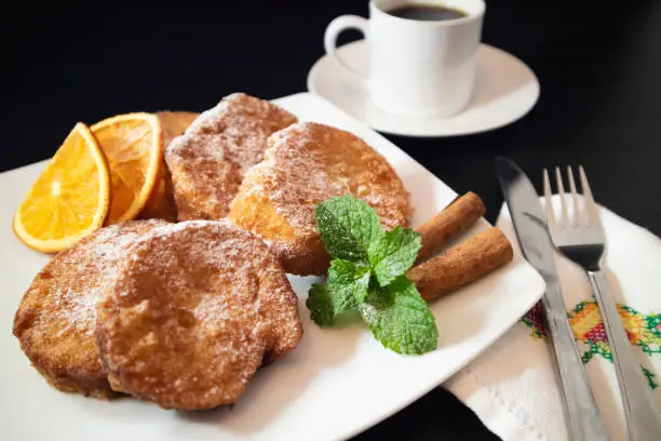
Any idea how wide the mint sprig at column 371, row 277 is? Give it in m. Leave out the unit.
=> 0.053
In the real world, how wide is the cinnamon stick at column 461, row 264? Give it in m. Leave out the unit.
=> 0.017
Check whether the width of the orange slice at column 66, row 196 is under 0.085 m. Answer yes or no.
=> Yes.
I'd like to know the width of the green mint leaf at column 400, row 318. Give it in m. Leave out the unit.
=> 0.024
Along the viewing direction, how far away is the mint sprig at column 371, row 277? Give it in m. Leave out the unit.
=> 0.373
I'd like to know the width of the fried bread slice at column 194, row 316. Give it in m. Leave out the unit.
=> 0.077
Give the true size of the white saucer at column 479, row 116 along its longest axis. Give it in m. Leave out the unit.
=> 0.143
